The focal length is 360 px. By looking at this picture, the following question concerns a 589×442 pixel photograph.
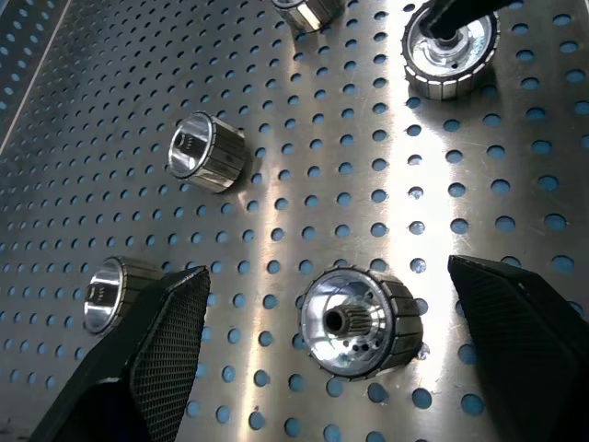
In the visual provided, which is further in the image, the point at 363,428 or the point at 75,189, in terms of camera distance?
the point at 75,189

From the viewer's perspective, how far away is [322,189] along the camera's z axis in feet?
0.571

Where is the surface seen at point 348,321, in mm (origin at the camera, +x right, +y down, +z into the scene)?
(17, 31, 114)

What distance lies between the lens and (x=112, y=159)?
0.250 meters

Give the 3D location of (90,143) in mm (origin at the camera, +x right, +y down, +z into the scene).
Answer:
(-153, -61, 268)

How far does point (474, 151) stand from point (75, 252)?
238 mm

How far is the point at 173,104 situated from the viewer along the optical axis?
243mm

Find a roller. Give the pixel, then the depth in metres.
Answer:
(361, 322), 0.116 metres

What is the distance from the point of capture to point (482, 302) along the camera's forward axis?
0.290 ft

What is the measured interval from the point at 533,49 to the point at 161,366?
18.6 cm

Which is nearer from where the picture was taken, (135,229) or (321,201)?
(321,201)

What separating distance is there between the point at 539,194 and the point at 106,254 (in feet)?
0.742

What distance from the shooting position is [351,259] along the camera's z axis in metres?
0.156

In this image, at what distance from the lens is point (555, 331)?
0.065 meters

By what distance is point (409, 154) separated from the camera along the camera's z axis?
0.162m

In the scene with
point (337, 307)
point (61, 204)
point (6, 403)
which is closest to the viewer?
point (337, 307)

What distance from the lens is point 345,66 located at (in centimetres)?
19.5

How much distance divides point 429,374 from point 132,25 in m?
0.341
